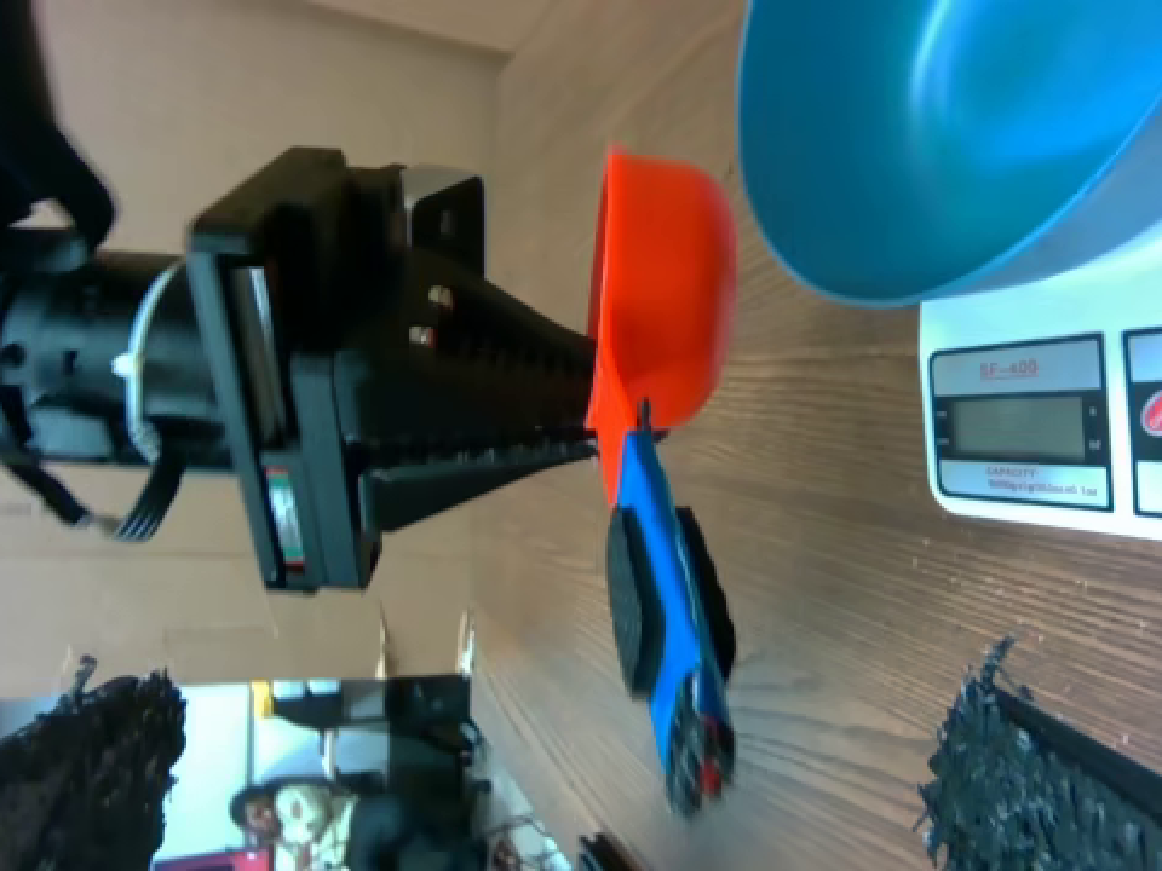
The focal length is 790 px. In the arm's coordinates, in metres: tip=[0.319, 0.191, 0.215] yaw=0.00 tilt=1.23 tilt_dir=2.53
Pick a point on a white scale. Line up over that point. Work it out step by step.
White scale: pixel (1136, 378)
Where the gripper would land: (638, 714)
Offset right in the picture ≈ -0.052 m, ignoring height (the point only appears right of the landing spot because of the viewpoint)
Offset up in the picture ≈ 0.071 m
Picture right, in the arm's axes = (cos(yaw), sin(yaw)) = (cos(0.00), sin(0.00)) = (1.000, 0.000)
Picture up, in the arm's axes = (-sin(yaw), cos(yaw)) = (0.000, 1.000)
Move = offset right × picture right + offset up × picture up = -0.052 × (1.000, 0.000) + 0.071 × (0.000, 1.000) = (-0.052, 0.071) m
Goal = tip + move = (0.319, 0.191) + (-0.052, 0.071) = (0.267, 0.262) m
Distance to move = √((-0.052)² + 0.071²) = 0.088 m
Lined up already (within 0.02 m)? 0.088 ≥ 0.02, so no
